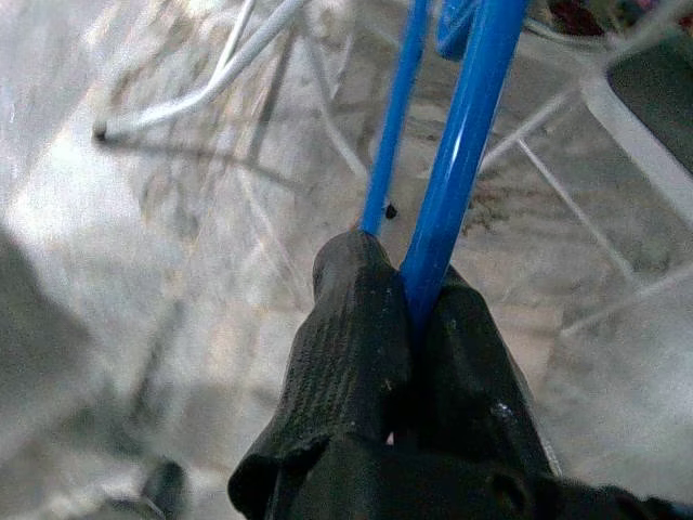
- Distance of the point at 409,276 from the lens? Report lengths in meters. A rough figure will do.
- The camera is 0.07 m from the point at 409,276.
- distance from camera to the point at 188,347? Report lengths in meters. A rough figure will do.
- Around 0.74 m.
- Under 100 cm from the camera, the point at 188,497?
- Yes.
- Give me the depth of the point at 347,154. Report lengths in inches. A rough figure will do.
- 34 in from the camera.
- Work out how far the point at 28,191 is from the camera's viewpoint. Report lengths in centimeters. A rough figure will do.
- It's about 77 cm away.
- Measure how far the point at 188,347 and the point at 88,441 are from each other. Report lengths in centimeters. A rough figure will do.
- approx 19 cm
